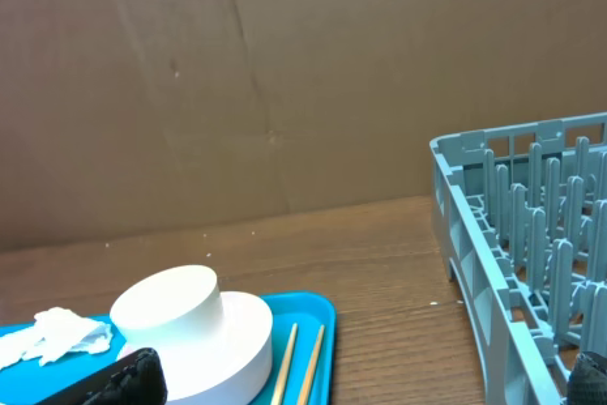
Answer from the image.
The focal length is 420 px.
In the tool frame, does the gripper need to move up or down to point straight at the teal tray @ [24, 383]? down
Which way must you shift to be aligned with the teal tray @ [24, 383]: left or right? left
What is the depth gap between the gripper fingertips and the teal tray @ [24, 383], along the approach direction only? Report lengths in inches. 8 inches
